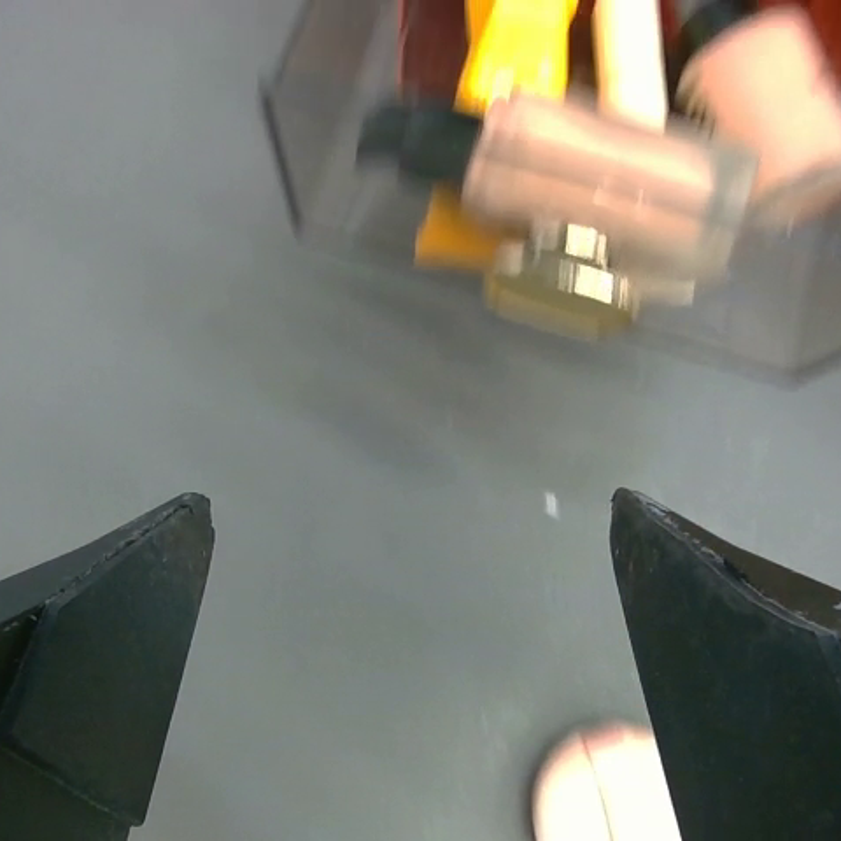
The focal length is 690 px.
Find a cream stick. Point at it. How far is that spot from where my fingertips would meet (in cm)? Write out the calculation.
Where the fingertips would meet: at (407, 510), depth: about 14.9 cm
Cream stick: at (626, 60), depth: about 20.5 cm
Ahead = object depth - fingertip depth = 20.5 - 14.9 = 5.6 cm
Right of the fingertips: about 6.7 cm
Down from the fingertips: about -12.9 cm
Straight-line distance = sqrt(ahead^2 + right^2 + down^2) = sqrt(5.6^2 + 6.7^2 + (-12.9)^2) = 15.6 cm
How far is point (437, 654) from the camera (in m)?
0.255
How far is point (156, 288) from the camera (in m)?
0.293
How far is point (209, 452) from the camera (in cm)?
27.4
